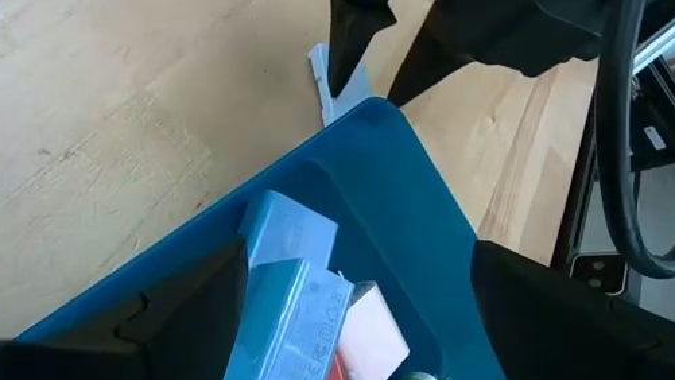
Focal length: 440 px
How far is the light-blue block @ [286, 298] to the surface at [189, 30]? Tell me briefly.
Best guess: 16.8 centimetres.
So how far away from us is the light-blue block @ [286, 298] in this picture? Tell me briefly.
Roughly 15.5 centimetres from the viewpoint.
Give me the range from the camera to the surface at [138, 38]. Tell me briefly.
Roughly 22.2 centimetres.
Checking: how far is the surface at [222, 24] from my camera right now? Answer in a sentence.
The camera is 25.5 centimetres from the surface at [222, 24].
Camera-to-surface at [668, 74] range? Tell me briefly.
Depth: 66.5 centimetres.
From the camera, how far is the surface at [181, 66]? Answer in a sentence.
That's 23.3 centimetres.
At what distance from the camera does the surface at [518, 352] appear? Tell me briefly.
Approximately 8.7 centimetres.
